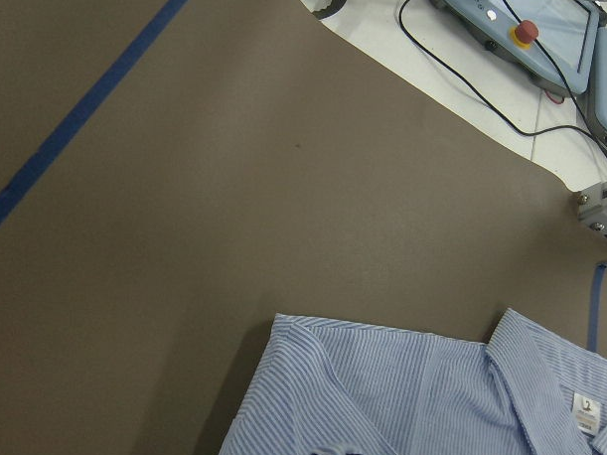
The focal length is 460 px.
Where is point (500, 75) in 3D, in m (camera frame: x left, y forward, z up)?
(-0.267, 0.628, 0.207)

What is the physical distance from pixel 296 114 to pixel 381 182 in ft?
0.26

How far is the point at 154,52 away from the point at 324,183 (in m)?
0.14

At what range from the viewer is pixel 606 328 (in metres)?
0.37

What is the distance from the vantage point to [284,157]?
30.9 cm

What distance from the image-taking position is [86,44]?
282 millimetres

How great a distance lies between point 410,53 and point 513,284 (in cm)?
34.2

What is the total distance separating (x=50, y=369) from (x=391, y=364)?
0.612 ft

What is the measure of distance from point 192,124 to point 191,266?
0.304 ft

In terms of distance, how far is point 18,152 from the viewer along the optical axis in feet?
0.80

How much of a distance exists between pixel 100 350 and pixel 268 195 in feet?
0.43

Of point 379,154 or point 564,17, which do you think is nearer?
point 379,154

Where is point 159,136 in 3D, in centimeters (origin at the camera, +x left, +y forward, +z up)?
(8.6, 27.9, 5.5)

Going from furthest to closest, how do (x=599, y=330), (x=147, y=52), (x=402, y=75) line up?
(x=402, y=75), (x=599, y=330), (x=147, y=52)

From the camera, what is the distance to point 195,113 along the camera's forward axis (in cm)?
29.4

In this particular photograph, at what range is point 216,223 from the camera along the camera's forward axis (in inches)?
10.74

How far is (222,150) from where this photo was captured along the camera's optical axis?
0.960ft

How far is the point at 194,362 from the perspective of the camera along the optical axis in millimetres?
240

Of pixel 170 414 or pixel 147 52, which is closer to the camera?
pixel 170 414

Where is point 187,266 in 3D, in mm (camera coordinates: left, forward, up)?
(64, 257, -22)

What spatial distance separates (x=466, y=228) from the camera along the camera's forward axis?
1.153 feet

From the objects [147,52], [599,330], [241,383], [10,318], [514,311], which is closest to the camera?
[10,318]

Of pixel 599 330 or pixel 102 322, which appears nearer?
pixel 102 322
